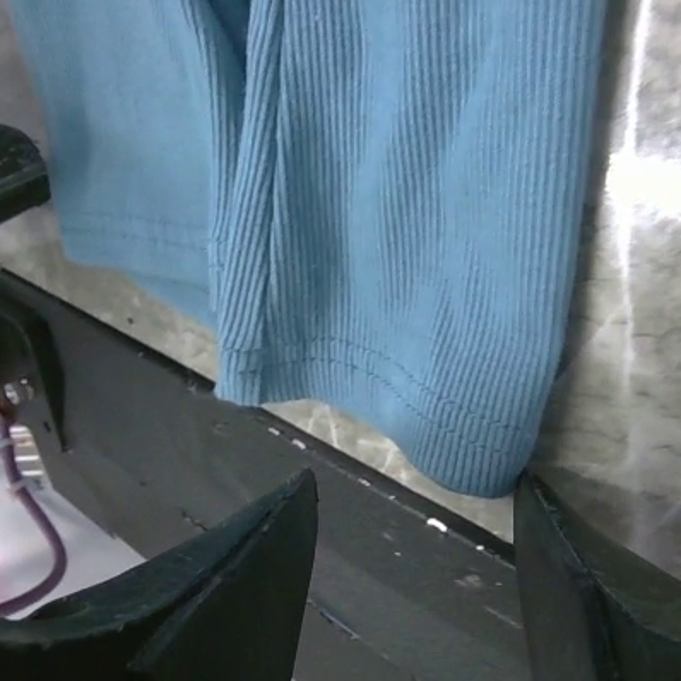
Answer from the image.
Q1. how far forward along the gripper's pointing direction is the ribbed teal cloth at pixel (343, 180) relative to the finger tips
A1. 4.1 cm

Q2. Is the ribbed teal cloth further left than the gripper is?
A2. Yes

